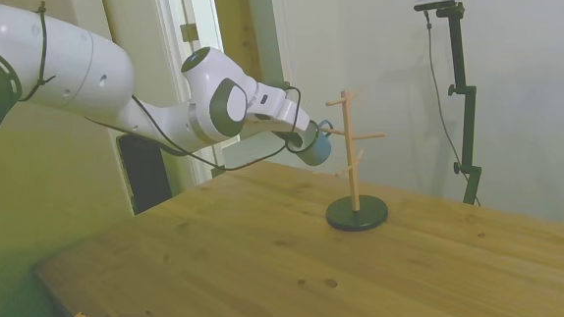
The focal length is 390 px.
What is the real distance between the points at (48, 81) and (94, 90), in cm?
5.1
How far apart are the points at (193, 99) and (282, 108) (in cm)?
18.0
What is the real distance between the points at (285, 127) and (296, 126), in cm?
4.2
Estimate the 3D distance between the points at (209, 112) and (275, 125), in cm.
20.1
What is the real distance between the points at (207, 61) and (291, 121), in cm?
20.2
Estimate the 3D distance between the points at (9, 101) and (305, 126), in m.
0.508
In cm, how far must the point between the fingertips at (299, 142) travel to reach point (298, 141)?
1.8
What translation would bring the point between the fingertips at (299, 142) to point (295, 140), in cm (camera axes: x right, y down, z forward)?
-0.8, -0.7, -3.0
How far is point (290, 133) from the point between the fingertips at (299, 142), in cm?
6.0
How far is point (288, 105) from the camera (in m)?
0.782
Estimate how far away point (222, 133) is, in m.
0.674
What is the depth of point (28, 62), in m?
0.430
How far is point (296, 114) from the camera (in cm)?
78.9
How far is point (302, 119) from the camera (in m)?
0.800
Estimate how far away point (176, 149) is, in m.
0.726
